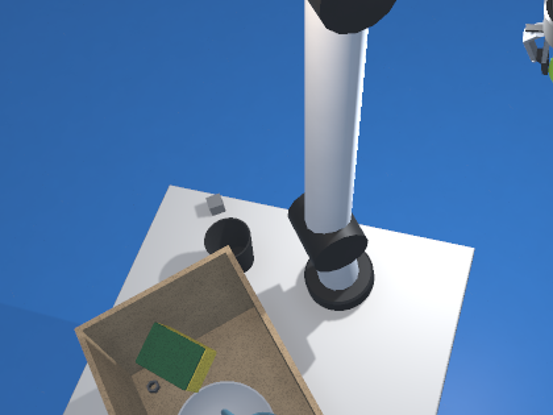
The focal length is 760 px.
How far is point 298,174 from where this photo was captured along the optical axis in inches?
89.69

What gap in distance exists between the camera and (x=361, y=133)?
2.312 metres

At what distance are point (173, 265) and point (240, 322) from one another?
0.598ft

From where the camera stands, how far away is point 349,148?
999mm

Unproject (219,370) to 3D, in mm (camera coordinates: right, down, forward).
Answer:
(-98, 281, 1330)

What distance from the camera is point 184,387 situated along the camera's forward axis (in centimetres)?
115.1

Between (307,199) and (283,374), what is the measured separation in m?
0.351

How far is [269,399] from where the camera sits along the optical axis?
4.226ft

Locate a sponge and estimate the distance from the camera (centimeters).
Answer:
(175, 357), 117.5 centimeters

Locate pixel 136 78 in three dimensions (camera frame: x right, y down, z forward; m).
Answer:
(-0.463, -0.429, 2.586)

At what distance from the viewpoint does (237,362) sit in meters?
1.331

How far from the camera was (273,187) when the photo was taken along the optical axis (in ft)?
7.449

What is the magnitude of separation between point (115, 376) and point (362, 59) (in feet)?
2.166

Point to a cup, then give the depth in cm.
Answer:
[233, 237], 142.5 cm

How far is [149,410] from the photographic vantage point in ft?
4.325

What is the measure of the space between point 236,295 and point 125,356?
0.675 feet
